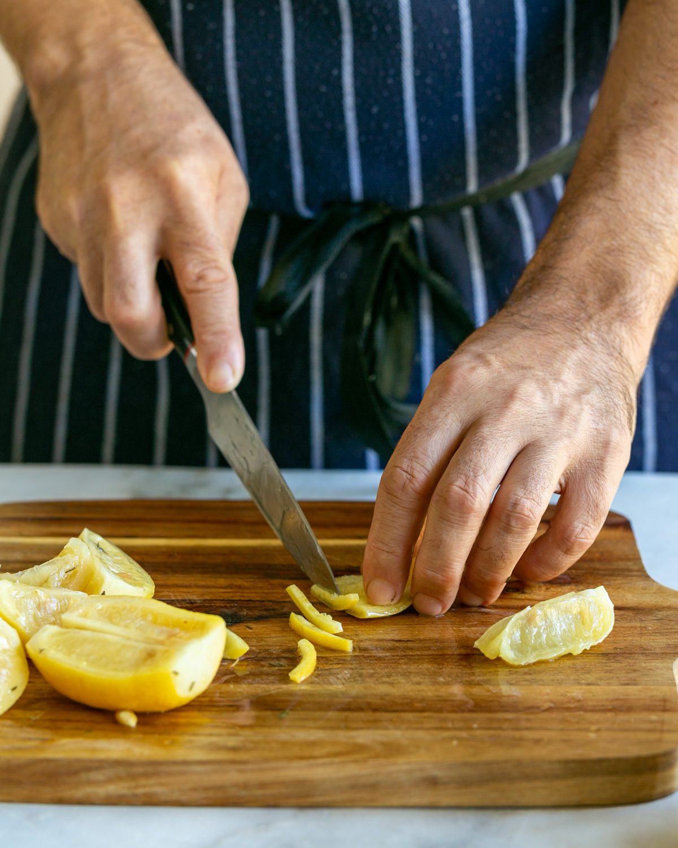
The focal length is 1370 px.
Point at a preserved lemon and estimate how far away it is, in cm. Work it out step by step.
Pixel: (130, 653)
Endpoints: (28, 653), (223, 653)
Size in pixels = 223 - 28 = 195 px
Actual size: about 6.8 cm
Depth = focal length * actual size / size in pixels = 1370 * 6.8 / 195 = 47.8 cm
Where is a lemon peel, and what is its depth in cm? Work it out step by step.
Pixel: (318, 634)
Endpoints: (290, 620), (352, 649)
Size in pixels = sqrt((352 - 290)^2 + (649 - 620)^2) = 68 px
Actual size: about 2.6 cm
Depth = focal length * actual size / size in pixels = 1370 * 2.6 / 68 = 52.4 cm
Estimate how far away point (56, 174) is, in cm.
63.2
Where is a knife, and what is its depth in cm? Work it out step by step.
Pixel: (245, 448)
Endpoints: (159, 264), (331, 590)
Size in pixels = sqrt((331 - 159)^2 + (590 - 264)^2) = 369 px
Actual size: about 15.7 cm
Depth = focal length * actual size / size in pixels = 1370 * 15.7 / 369 = 58.3 cm
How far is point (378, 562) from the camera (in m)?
0.534
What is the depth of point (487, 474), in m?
0.516
